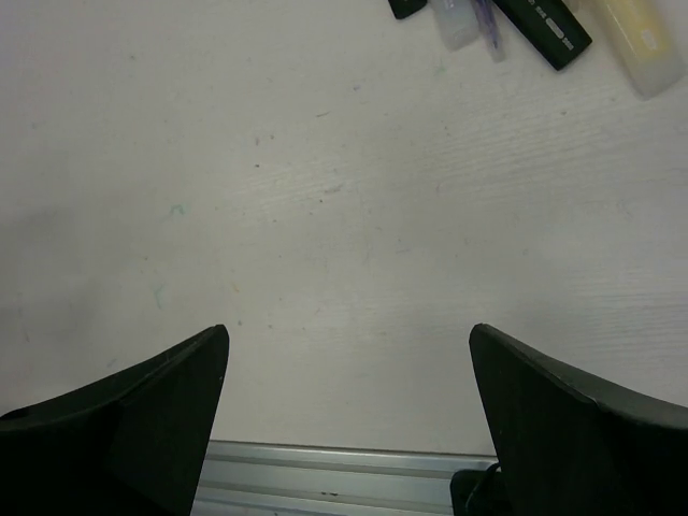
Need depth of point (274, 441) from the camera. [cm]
About 38.7 centimeters.
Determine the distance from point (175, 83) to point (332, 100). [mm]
About 156 millimeters.
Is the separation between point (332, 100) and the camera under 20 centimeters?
Nope.
